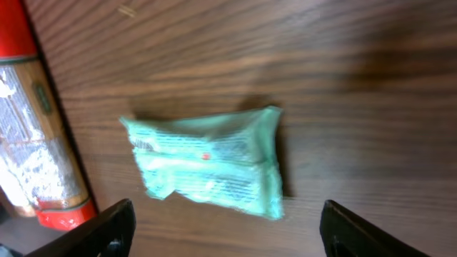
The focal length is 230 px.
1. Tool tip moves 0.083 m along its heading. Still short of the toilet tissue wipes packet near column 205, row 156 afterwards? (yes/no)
no
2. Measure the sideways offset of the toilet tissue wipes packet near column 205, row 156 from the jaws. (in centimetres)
left: 1.5 cm
